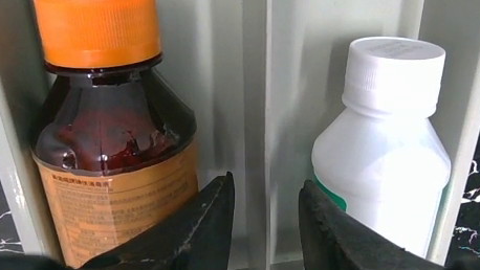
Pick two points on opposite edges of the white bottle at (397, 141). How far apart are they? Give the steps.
True size: about 3.8 cm
Edge pixels: (332, 123), (448, 156)
Size in pixels = sqrt((448 - 332)^2 + (156 - 123)^2) = 121 px
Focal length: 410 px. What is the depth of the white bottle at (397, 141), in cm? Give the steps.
Distance = focal length * true size / size in pixels = 410 * 3.8 / 121 = 12.9 cm
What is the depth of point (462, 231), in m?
0.209
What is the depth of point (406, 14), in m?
0.147
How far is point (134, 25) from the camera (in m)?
0.098
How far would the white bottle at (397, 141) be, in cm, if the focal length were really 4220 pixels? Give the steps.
Distance = focal length * true size / size in pixels = 4220 * 3.8 / 121 = 132.5 cm
